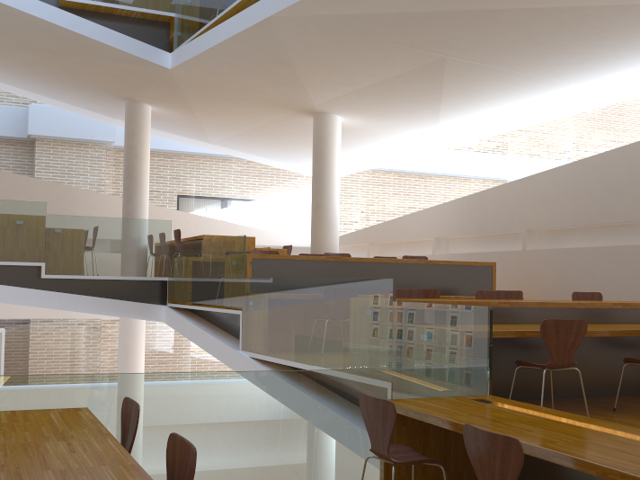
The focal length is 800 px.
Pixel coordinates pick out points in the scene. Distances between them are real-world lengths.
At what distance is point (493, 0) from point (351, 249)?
887cm

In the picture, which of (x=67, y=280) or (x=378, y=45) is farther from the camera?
(x=67, y=280)

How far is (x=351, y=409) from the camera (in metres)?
4.61

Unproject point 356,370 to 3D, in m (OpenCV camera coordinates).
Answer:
(0.21, 0.76, 4.63)

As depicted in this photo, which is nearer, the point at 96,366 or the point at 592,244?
the point at 592,244

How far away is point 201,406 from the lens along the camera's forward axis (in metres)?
4.32

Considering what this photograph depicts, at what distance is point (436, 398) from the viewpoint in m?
4.68

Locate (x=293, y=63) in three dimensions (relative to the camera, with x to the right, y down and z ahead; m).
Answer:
(-0.32, -2.10, 9.55)

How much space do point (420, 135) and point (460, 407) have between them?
868cm

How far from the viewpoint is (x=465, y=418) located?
400cm

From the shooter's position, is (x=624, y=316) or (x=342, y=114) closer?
(x=624, y=316)

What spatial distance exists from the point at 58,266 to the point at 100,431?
23.2 ft

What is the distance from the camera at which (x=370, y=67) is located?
9.42 m

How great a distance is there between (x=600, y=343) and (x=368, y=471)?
290 centimetres

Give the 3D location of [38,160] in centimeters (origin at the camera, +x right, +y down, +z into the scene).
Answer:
(-515, -145, 1452)

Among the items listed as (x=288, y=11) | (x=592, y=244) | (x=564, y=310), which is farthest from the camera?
(x=592, y=244)

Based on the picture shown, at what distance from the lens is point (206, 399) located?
433cm

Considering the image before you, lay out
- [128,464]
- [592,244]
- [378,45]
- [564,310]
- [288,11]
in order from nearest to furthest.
[128,464]
[564,310]
[288,11]
[378,45]
[592,244]

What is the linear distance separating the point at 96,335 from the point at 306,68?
7.53m

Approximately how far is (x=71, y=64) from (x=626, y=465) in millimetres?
10619

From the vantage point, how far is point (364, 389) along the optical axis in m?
4.64

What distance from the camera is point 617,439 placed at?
354cm

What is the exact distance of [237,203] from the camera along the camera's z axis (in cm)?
1604
